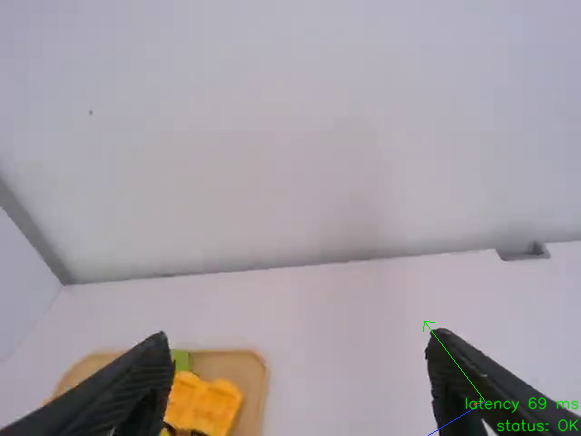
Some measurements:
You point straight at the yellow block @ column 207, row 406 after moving 9.7 cm left and 26.6 cm down.
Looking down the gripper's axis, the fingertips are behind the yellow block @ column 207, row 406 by 17.8 cm.
